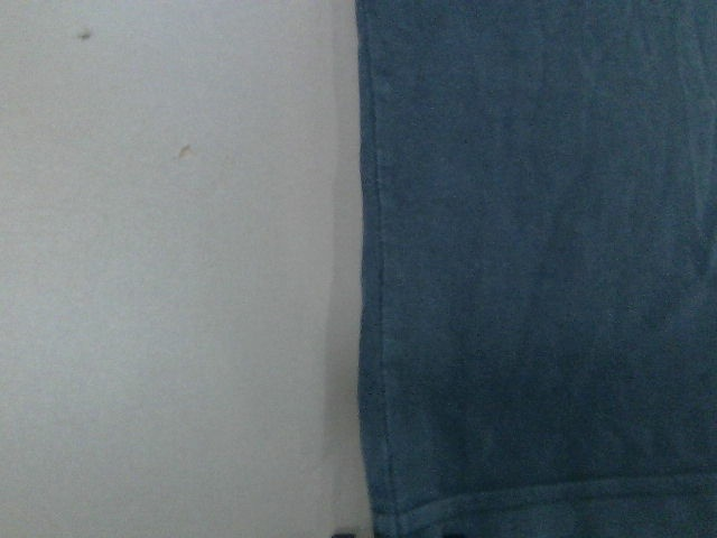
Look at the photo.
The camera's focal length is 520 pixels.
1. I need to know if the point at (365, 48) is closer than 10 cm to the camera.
nope
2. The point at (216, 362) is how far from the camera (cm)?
approximately 15.6 cm
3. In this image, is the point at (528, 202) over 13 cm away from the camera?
yep
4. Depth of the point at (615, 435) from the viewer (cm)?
approximately 19.0 cm
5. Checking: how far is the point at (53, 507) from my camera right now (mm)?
approximately 138 mm
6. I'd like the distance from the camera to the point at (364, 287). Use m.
approximately 0.172 m
